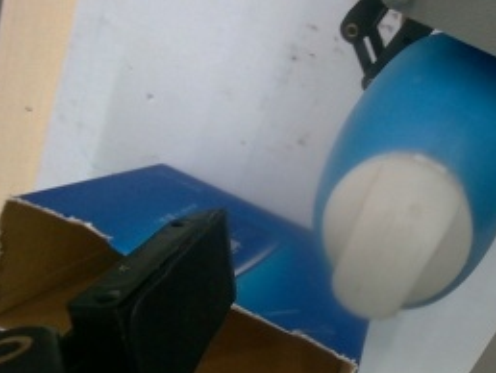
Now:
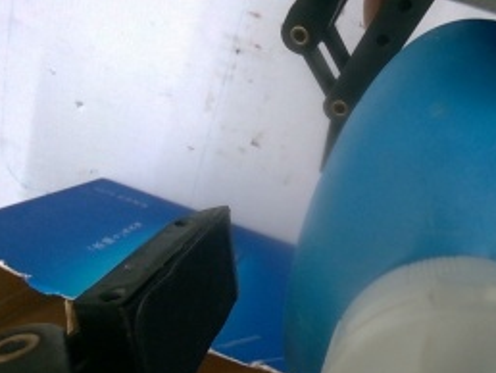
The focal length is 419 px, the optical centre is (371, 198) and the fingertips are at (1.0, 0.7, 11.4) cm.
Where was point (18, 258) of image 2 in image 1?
[101, 223]
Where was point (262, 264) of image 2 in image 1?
[295, 250]
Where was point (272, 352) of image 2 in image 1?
[308, 325]
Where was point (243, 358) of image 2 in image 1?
[285, 326]
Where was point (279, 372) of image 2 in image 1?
[316, 341]
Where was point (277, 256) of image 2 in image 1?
[312, 246]
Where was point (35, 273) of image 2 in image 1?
[116, 236]
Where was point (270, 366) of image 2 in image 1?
[307, 335]
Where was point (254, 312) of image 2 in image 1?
[292, 288]
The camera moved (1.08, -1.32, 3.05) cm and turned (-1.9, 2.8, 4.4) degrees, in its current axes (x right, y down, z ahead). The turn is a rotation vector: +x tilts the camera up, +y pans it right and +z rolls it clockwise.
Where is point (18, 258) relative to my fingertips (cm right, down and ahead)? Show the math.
Match in image 1: (101, 223)
Lens distortion: small
Corrected for the turn = (101, 223) rotated by (1.9, -2.8, -4.4) degrees = (74, 232)
Parallax in x = 74 - 18 = 56 px
Pixels from centre = 74 - 371 = -297 px
Depth = (focal length * move right - pixels from centre * move ahead) / parallax = (419 * 1.08 - (-297) * 3.05) / 56 = (452.52 - (-905.85)) / 56 = 1358.37 / 56 = 24.3 cm
Right of the camera: about -20.8 cm
Down from the camera: about 3.5 cm
From the fingertips = (right, down, depth) - fingertips = (-20.8, 3.5, 24.3) - (1.0, 0.7, 11.4) = (-21.8, 2.8, 12.9) cm
If I closed now, would that point be between the fingertips? no
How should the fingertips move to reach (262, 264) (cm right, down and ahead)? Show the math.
Match in image 1: (295, 250)
Lens distortion: small
Corrected for the turn = (295, 250) rotated by (1.9, -2.8, -4.4) degrees = (278, 243)
Parallax in y = 243 - 264 = -21 px
Pixels from centre = 243 - 198 = 45 px
Depth = (focal length * move down - pixels from centre * move ahead) / parallax = (419 * (-1.32) - 45 * 3.05) / (-21) = (-553.08 - 137.25) / (-21) = -690.33 / (-21) = 32.9 cm
Right of the camera = (x - centre x) * depth / focal length = (262 - 371) * 32.9 / 419 = -8.6 cm
Down from the camera = (y - centre y) * depth / focal length = (264 - 198) * 32.9 / 419 = 5.2 cm
From the fingertips = (right, down, depth) - fingertips = (-8.6, 5.2, 32.9) - (1.0, 0.7, 11.4) = (-9.6, 4.5, 21.5) cm
If I closed now, would that point be between the fingertips? no
